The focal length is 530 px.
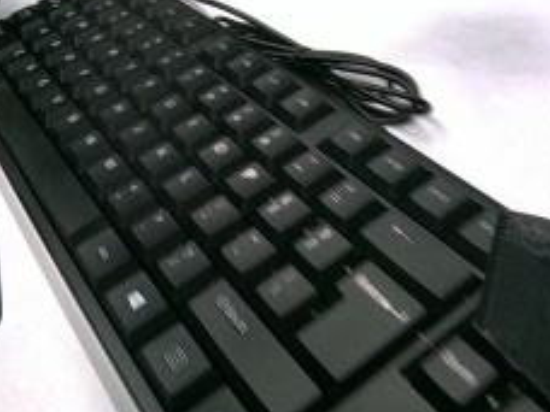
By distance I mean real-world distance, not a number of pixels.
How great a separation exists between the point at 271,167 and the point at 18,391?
0.387 feet

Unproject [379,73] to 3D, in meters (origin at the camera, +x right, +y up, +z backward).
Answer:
(0.046, 0.060, -0.245)

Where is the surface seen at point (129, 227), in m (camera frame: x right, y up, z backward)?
(-0.053, -0.008, -0.186)

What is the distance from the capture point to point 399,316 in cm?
15.6

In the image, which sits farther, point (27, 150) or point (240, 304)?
point (27, 150)

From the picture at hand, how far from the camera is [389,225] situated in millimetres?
175

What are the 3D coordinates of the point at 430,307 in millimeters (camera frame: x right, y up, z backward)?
(43, -29, -160)

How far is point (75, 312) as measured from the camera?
0.600 ft

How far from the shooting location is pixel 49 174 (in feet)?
0.668

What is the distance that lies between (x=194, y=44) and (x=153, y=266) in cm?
12.9

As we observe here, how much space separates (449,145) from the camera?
0.750 feet

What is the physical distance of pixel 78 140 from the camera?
0.697 feet

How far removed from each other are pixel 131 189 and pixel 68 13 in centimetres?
15.2

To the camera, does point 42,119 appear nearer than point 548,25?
Yes

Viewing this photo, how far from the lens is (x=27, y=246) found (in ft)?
0.665

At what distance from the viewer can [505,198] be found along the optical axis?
0.686 ft

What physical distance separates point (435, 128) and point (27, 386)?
0.189 meters

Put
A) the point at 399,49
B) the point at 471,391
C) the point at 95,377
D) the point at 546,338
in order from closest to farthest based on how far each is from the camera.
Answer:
the point at 546,338, the point at 471,391, the point at 95,377, the point at 399,49

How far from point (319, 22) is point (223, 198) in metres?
0.152

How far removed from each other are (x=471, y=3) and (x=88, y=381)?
0.267m

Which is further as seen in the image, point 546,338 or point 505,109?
point 505,109

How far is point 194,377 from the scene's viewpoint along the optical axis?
14.8cm

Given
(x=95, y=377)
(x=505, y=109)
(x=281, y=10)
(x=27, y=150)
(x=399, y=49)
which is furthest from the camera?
(x=281, y=10)
